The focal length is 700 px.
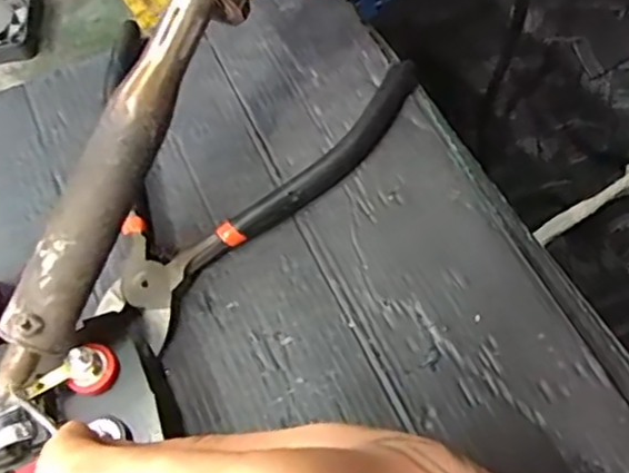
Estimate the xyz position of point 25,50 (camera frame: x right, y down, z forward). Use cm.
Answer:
(-13.3, -8.6, 32.5)

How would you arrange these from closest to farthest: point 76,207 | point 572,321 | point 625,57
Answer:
point 76,207 → point 572,321 → point 625,57

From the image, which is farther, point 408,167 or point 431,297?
point 408,167

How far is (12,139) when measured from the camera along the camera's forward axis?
304 millimetres

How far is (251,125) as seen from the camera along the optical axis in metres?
0.295

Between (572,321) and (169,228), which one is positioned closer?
(572,321)

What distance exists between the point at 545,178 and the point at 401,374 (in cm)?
24.1

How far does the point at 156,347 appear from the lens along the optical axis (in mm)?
251

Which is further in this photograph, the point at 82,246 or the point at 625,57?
the point at 625,57

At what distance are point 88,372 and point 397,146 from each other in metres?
0.143

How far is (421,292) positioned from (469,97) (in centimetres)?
22.7

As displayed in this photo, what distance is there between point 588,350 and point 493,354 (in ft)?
0.105

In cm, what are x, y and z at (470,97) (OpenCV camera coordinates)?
(10.1, -9.0, 44.1)

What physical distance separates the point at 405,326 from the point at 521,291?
4.4cm

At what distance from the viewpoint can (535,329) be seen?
24.0cm

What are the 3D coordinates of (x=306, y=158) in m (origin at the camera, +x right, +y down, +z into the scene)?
(-0.003, -0.032, 0.284)

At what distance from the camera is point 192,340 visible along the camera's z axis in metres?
0.257

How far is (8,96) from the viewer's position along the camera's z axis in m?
0.316

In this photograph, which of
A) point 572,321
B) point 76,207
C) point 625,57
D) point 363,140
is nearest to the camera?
point 76,207

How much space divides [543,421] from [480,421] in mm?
20

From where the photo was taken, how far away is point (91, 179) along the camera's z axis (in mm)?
213

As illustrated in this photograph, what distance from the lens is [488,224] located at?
26.1 centimetres

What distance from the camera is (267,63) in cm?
30.6
